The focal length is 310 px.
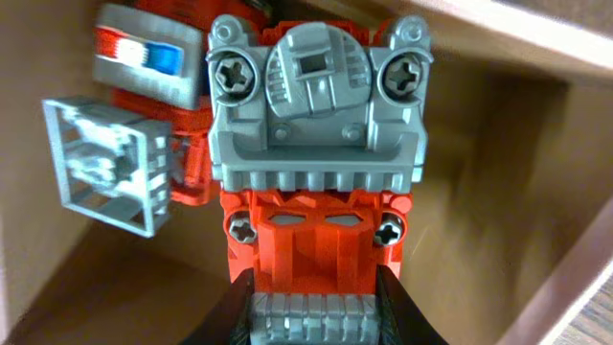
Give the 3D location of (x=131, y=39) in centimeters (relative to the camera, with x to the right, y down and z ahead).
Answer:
(-5.9, -4.5, 10.6)

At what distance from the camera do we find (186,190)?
0.145m

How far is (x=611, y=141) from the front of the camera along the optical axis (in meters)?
0.085

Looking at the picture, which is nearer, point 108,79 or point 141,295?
point 108,79

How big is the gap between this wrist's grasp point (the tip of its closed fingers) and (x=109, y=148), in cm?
8.1

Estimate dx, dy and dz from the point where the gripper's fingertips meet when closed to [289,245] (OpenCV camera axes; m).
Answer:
(-0.003, -0.016, -0.016)

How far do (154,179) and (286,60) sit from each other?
0.071 metres

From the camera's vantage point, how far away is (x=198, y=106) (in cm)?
12.0

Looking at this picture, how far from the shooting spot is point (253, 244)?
0.305 ft

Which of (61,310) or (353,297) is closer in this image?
(353,297)

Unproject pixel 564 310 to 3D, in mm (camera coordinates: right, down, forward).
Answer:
(72, 38, 86)

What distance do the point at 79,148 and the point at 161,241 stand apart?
0.126 metres

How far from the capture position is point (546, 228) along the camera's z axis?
0.101 m

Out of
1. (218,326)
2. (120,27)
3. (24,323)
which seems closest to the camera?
(218,326)

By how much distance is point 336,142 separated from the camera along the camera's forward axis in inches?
3.29

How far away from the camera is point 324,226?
80 millimetres

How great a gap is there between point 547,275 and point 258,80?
0.104 metres

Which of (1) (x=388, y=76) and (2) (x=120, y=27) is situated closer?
(1) (x=388, y=76)

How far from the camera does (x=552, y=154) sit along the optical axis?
10.8 centimetres

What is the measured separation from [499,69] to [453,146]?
44 mm

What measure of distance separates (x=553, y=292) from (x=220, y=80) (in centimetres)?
11.2

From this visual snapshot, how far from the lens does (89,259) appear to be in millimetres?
178

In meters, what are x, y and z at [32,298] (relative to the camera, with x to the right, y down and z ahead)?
(-0.128, 0.060, 0.146)

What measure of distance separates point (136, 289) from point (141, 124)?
0.137 m

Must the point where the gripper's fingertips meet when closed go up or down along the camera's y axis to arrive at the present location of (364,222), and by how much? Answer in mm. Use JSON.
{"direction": "up", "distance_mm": 21}

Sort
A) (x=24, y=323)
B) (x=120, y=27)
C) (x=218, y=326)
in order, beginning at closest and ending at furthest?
(x=218, y=326) → (x=120, y=27) → (x=24, y=323)

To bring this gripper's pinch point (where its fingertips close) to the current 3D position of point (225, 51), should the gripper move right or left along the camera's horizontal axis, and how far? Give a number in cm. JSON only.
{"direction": "left", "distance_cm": 1.9}
